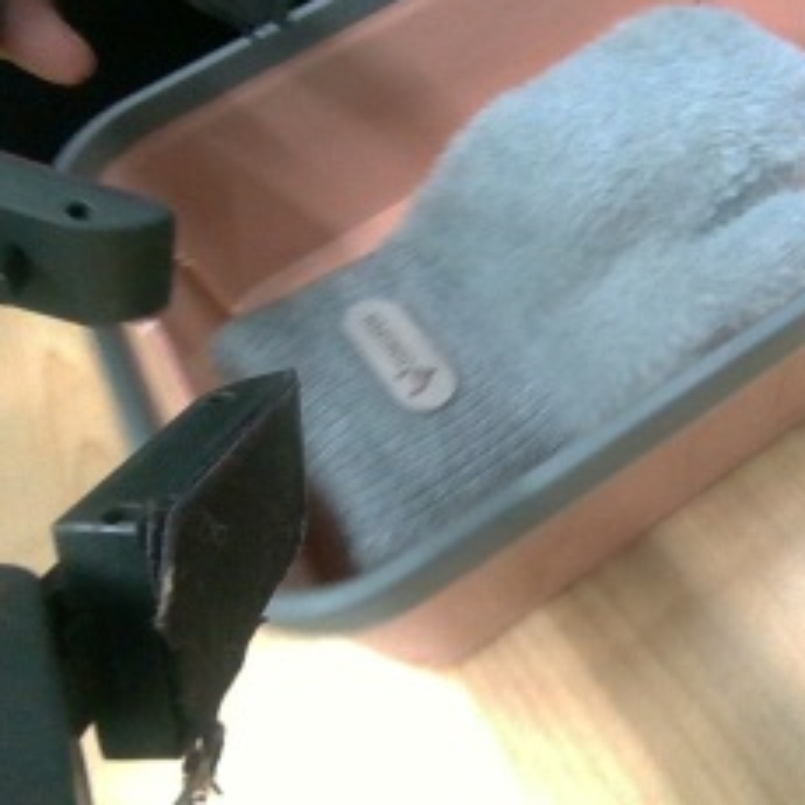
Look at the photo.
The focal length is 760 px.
The small oval label measures 1.6 centimeters across.
The small oval label is at a depth of 19.0 centimeters.
